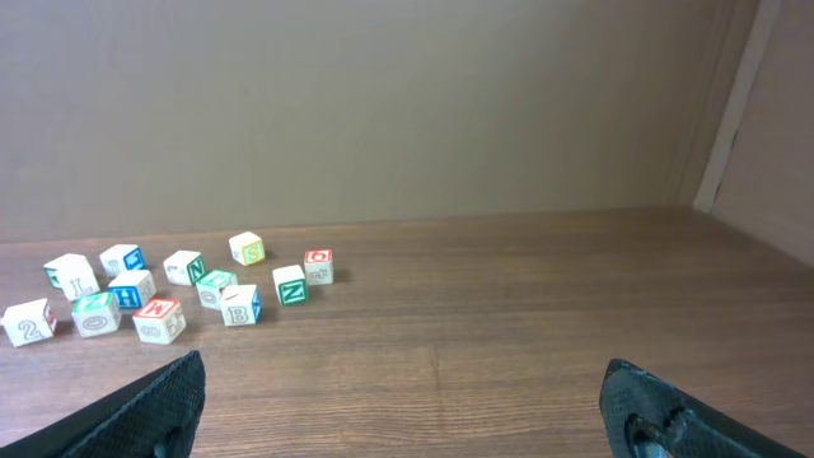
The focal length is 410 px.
Would the red-faced cube located at (159, 319) remain out ahead of the end effector after it moves 20 inches forward?
a) Yes
b) No

b) No

Compute the lateral displacement of the red-faced cube located at (159, 319) from the center of the fingertips.
a) right by 9.0 inches
b) left by 9.0 inches

b) left by 9.0 inches

